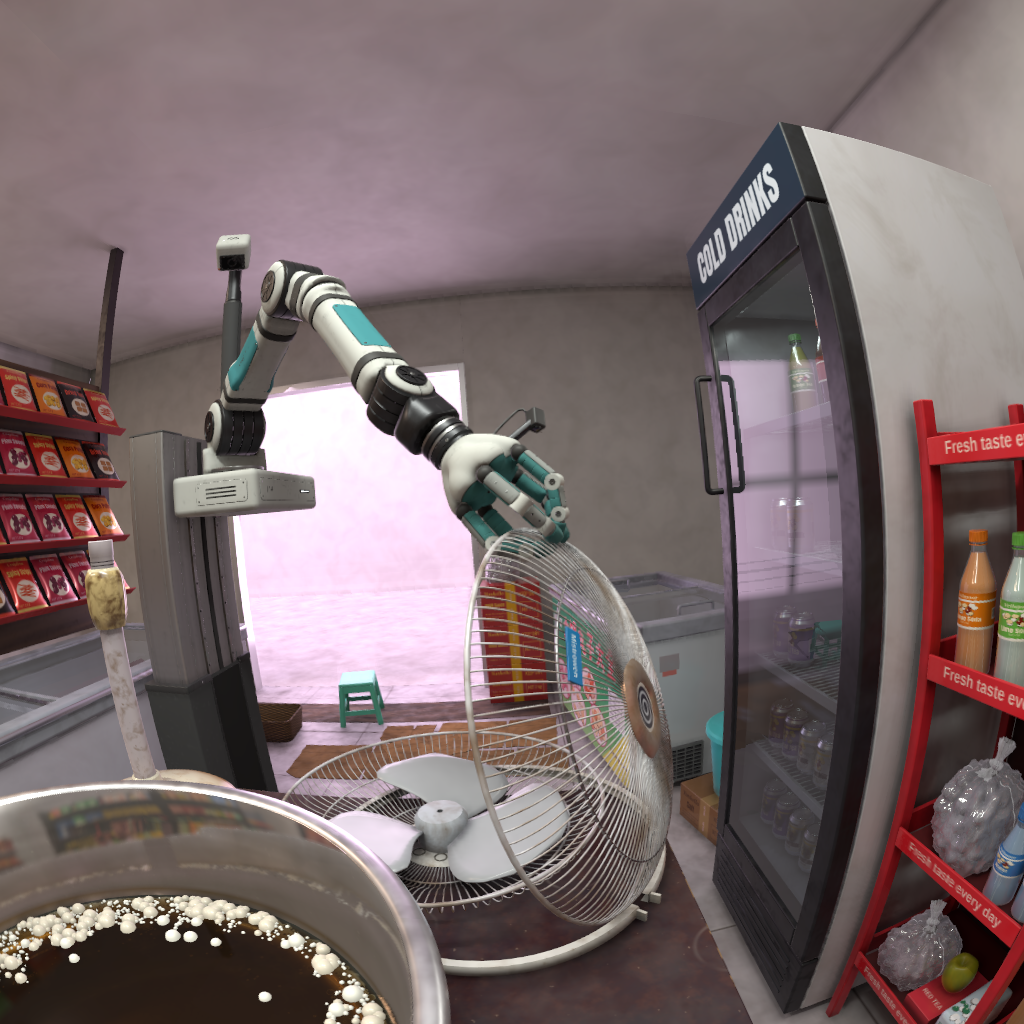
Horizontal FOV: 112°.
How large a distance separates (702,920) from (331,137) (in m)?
2.380

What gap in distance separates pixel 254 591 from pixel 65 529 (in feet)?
23.865

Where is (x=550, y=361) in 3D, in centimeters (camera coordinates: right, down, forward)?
(25.7, -100.6, 339.7)

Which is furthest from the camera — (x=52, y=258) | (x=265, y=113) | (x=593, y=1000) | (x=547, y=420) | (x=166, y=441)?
(x=547, y=420)

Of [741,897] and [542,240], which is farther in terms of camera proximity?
[542,240]

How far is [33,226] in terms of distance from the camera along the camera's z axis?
4.682ft

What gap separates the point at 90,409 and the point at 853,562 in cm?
267.0

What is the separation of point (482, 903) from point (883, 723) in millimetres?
677

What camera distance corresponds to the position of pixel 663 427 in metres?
3.404

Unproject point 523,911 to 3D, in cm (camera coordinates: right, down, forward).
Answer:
(1.3, 44.2, 46.2)

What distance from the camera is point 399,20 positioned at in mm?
1045

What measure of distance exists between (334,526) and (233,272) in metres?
7.366

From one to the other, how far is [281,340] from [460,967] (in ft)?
3.157

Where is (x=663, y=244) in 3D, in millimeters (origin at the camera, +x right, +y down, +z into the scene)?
(900, -1588, 2742)

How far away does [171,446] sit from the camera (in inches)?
35.86

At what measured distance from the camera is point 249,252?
1.136 metres

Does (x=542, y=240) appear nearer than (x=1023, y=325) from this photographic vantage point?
No

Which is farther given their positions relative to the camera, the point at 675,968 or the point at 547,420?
the point at 547,420

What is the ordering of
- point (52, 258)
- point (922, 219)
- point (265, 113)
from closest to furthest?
1. point (922, 219)
2. point (265, 113)
3. point (52, 258)

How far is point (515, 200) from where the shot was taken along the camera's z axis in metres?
2.230

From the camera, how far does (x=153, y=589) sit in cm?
88.1

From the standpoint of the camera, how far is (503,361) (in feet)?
11.144

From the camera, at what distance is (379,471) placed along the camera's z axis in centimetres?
814.9
